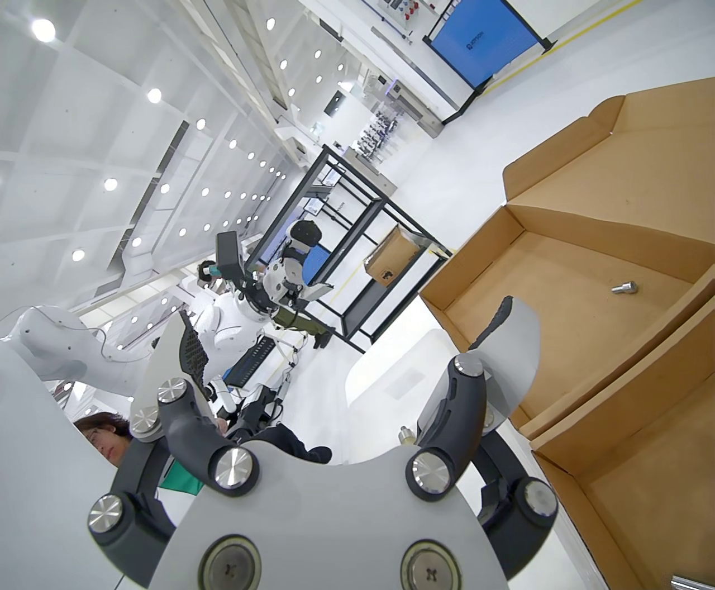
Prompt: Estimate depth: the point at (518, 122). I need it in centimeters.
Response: 213.5 centimeters from the camera.

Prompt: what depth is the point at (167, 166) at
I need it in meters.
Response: Close to 4.105 meters.

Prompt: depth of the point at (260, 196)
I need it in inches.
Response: About 232.4 inches from the camera.

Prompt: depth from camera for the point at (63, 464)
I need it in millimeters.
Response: Estimated at 401 millimeters.

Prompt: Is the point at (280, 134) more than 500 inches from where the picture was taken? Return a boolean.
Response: False

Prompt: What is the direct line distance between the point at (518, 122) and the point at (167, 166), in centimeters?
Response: I get 466.1 centimeters.

